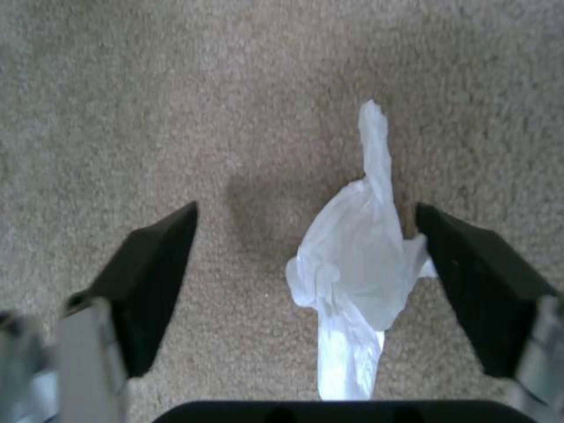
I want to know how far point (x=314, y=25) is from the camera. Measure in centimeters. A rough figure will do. Approximately 14 centimeters
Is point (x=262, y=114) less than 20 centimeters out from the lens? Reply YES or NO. YES
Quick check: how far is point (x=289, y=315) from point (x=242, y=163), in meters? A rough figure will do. Approximately 0.07 meters
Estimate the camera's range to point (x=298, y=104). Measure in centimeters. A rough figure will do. Approximately 15 centimeters
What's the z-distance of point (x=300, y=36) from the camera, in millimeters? Approximately 144 millimeters
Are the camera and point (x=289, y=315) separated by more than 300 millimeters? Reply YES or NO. NO
